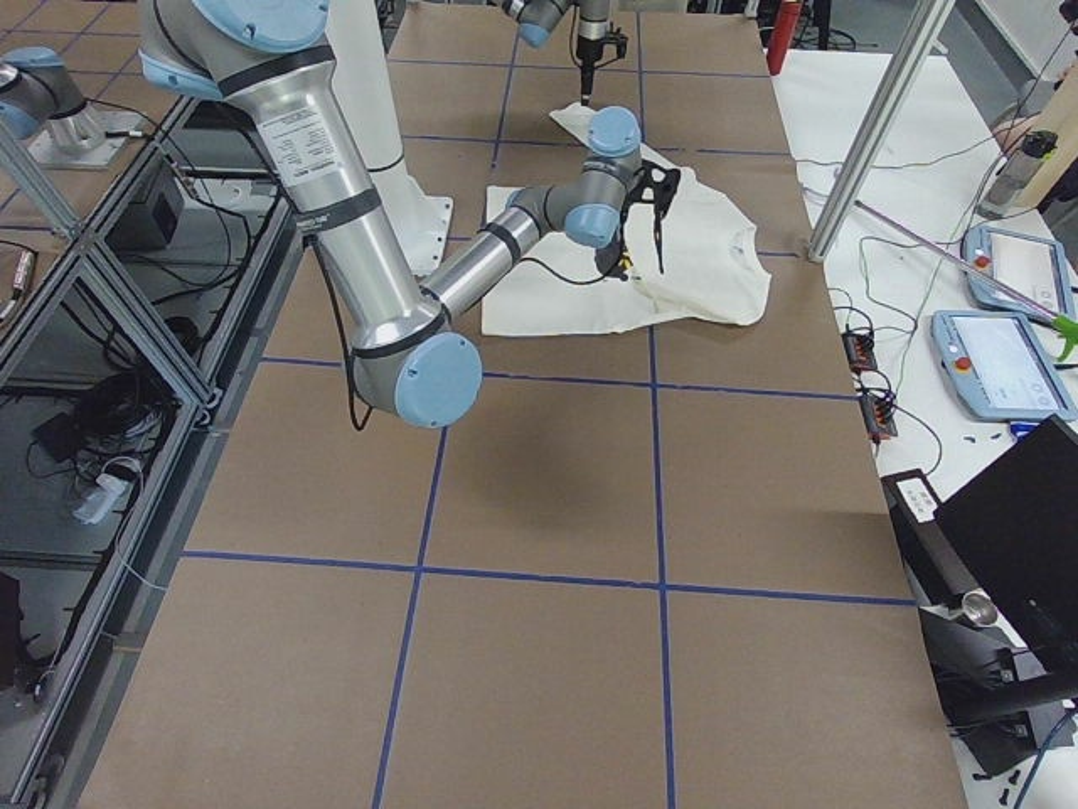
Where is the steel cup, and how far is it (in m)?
(976, 605), 1.066 m
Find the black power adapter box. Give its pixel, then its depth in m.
(149, 225), 2.426 m
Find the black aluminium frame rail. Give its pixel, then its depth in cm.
(241, 260), 244.8 cm
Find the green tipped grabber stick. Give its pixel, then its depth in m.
(1067, 327), 1.351 m
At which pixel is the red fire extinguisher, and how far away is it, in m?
(784, 29), 2.003 m
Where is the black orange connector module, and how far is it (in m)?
(859, 349), 1.379 m
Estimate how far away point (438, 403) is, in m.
0.734
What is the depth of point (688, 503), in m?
1.091
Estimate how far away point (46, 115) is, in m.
1.556
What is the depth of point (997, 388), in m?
1.325
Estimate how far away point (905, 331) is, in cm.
145.4
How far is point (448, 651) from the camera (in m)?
0.952
